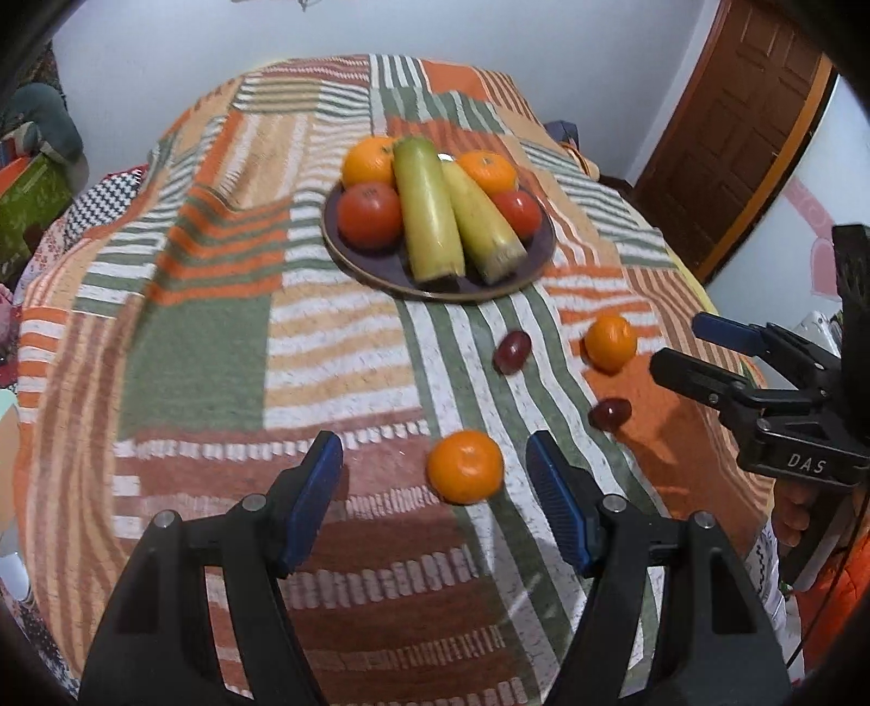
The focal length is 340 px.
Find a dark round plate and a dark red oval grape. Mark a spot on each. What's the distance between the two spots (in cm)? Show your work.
Dark round plate: at (385, 270), depth ≈ 21.4 cm
Dark red oval grape: at (511, 354), depth ≈ 18.8 cm
Gap in the image plane ≈ 9.4 cm
Depth gap = 21.4 - 18.8 = 2.6 cm
Straight-line distance = sqrt(gap in the image plane^2 + depth gap^2) = sqrt(9.4^2 + 2.6^2) = 9.8 cm
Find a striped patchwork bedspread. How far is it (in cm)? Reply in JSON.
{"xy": [194, 341], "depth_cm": 17.0}
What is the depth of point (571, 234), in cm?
29.1
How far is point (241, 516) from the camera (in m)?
0.065
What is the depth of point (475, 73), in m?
0.504
